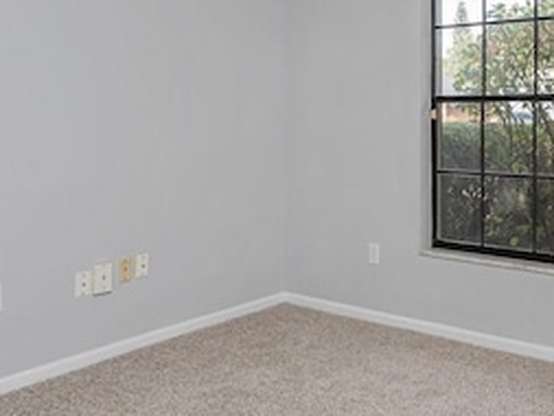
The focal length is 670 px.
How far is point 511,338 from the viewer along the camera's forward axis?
336 cm

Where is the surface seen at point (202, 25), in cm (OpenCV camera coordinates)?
(-40, -104, 388)

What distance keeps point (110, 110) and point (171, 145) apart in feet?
1.32

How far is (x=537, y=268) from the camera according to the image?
3.25m

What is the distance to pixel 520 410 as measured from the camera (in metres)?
2.69

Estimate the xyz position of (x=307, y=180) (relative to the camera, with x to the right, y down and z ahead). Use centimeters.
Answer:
(21, -18, 430)

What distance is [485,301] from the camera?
3.45m

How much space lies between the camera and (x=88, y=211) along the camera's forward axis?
355 centimetres

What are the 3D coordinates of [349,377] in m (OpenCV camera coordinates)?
(0.35, 0.77, 3.18)

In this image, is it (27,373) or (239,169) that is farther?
(239,169)

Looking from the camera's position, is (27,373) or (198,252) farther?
(198,252)

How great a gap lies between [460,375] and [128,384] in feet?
4.91

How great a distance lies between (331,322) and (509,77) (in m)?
1.74

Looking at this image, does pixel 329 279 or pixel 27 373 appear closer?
pixel 27 373

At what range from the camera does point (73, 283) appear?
3529 mm

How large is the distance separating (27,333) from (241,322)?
1153mm

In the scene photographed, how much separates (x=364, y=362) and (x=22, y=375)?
153 centimetres

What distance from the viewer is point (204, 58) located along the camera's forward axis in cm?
392

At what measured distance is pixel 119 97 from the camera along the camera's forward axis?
142 inches

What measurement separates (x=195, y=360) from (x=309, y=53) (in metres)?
1.91

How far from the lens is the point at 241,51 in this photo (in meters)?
4.09
